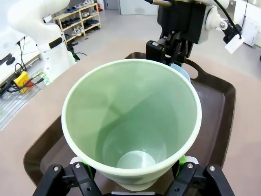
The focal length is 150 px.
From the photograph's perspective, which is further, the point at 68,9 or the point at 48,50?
the point at 68,9

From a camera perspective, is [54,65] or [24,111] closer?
[24,111]

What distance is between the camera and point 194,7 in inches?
6.48

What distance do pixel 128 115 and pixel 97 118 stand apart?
36 millimetres

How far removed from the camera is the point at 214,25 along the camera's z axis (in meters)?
0.172

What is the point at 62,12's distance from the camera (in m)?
2.237

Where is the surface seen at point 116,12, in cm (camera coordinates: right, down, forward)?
(-47.4, -266.9, 387.3)

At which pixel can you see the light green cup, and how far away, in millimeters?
[130, 110], 146 millimeters

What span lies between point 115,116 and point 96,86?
0.137 feet

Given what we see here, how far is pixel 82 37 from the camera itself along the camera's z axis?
270.2 cm

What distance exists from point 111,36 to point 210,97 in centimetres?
268.4

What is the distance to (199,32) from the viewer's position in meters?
0.185

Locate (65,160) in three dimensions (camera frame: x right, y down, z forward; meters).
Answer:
(-0.115, 0.101, 0.223)

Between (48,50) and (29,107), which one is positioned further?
(48,50)

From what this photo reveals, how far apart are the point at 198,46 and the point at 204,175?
8.510 feet

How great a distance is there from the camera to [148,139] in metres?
0.168

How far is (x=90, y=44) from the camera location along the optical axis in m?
2.455

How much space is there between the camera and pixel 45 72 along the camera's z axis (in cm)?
53.2
